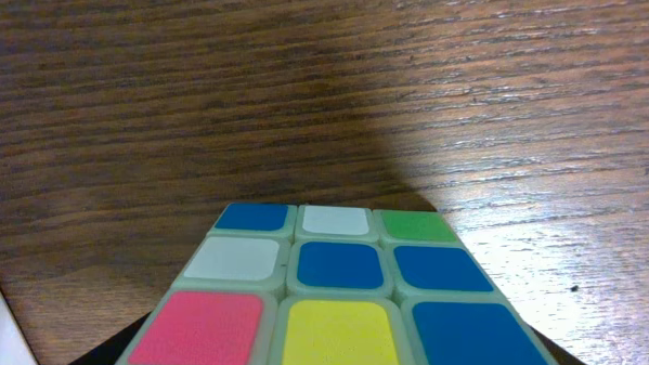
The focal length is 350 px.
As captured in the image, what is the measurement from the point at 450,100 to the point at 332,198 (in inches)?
1.49

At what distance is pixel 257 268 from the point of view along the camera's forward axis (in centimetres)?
6.3

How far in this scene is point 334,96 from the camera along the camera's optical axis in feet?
0.28

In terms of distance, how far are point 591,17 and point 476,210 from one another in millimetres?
50

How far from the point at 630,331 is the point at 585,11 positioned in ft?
0.31

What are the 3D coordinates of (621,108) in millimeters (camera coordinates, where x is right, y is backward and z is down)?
(72, -85, -18)

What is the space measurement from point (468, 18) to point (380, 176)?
0.04 metres

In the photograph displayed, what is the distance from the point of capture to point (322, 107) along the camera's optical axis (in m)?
0.09

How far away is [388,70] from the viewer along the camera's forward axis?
0.271 ft

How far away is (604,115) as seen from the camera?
85mm

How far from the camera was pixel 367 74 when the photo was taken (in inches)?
3.25

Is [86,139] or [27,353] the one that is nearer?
[86,139]

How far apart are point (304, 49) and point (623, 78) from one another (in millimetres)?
75

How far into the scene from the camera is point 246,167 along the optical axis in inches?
3.53

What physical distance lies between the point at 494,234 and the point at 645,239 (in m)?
0.04

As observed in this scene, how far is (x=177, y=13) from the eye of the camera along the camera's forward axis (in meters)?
0.08

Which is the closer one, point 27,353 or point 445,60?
point 445,60

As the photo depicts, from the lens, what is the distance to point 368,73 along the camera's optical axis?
3.25 inches

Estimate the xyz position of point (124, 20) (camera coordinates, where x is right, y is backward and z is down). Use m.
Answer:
(-0.046, -0.079, -0.037)

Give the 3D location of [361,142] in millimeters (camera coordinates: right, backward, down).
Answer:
(9, -88, -10)
